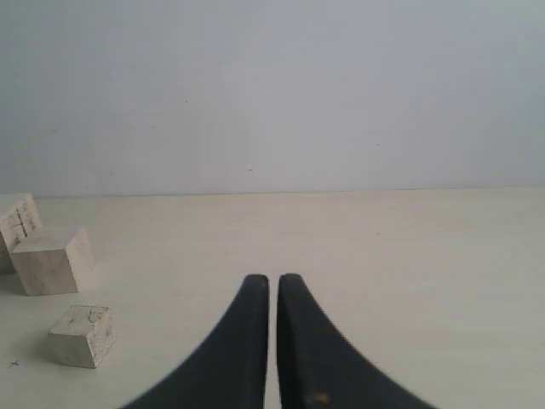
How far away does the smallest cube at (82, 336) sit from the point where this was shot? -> 36.9 cm
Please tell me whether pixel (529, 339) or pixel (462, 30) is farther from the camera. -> Pixel (462, 30)
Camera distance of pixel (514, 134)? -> 63.2 cm
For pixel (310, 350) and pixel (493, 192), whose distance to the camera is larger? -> Pixel (493, 192)
